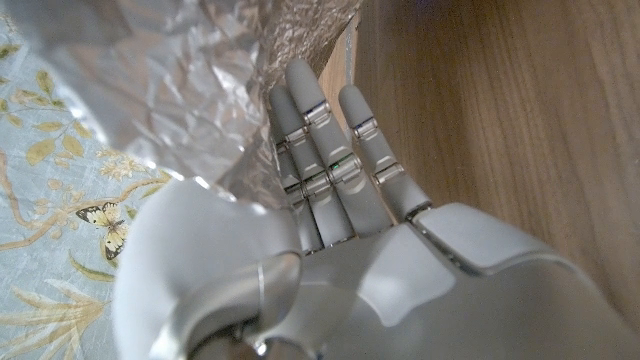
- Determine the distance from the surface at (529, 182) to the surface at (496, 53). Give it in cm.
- About 12 centimetres.
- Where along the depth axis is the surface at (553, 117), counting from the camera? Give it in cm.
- About 17 centimetres.
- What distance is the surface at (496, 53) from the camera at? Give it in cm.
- About 22 centimetres.
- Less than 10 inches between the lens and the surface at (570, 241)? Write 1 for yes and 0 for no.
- 1
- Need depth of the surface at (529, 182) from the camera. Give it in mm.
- About 180 millimetres.
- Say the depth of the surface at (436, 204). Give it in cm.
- About 25 centimetres.
